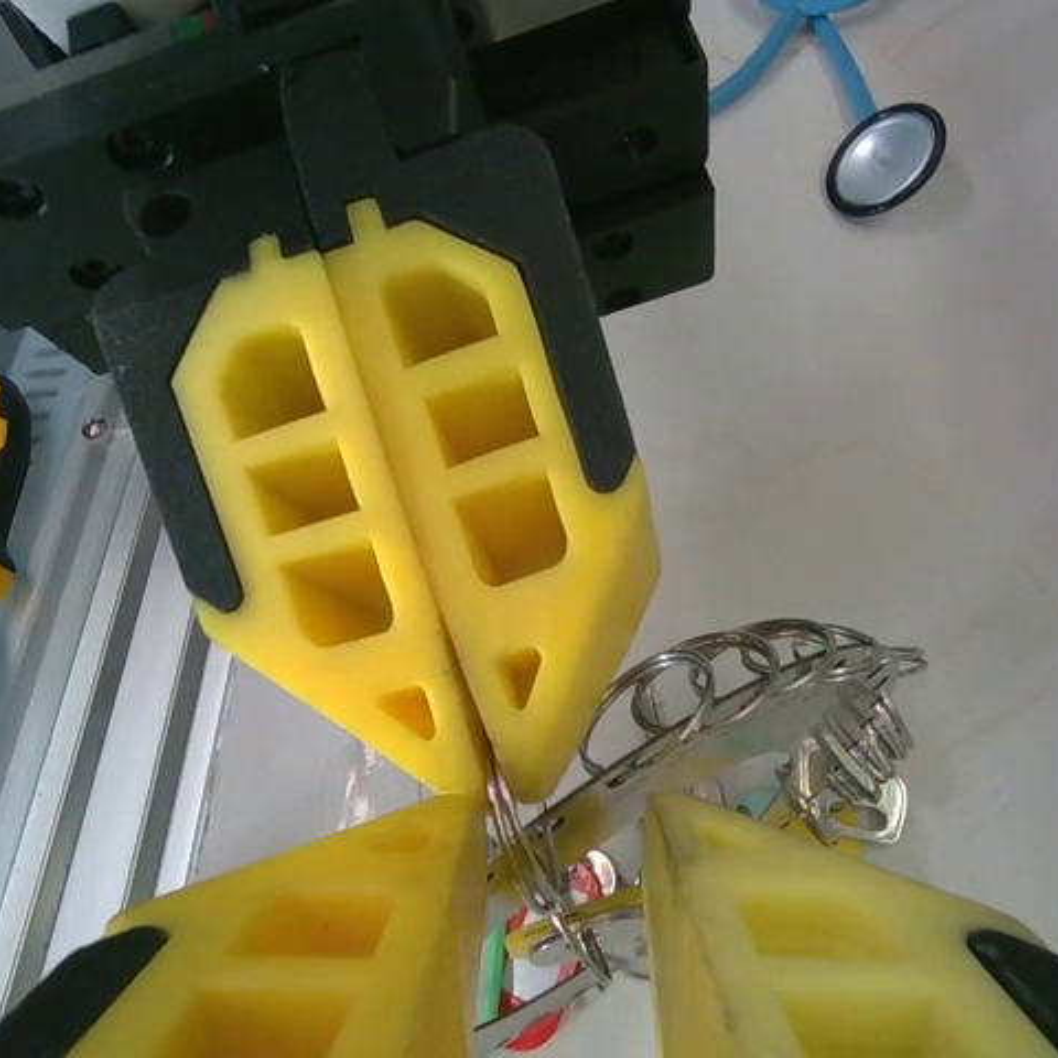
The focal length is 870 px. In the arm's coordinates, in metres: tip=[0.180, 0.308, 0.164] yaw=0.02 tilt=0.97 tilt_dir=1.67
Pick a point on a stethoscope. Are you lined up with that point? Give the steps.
Stethoscope: at (889, 155)
Going straight down, the gripper lands at: (632, 929)
Offset right in the image ≈ 0.106 m
Offset up in the image ≈ 0.260 m
Image right, in the arm's axes = (cos(yaw), sin(yaw)) = (cos(0.02), sin(0.02)) = (1.000, 0.020)
Image up, in the arm's axes = (-sin(yaw), cos(yaw)) = (-0.020, 1.000)
Move = offset right × image right + offset up × image up = 0.106 × (1.000, 0.020) + 0.260 × (-0.020, 1.000) = (0.101, 0.262) m
Goal = tip + move = (0.180, 0.308) + (0.101, 0.262) = (0.281, 0.570) m
Length of the move = √(0.101² + 0.262²) = 0.281 m
Lined up (within 0.02 m)? 0.281 ≥ 0.02, so no
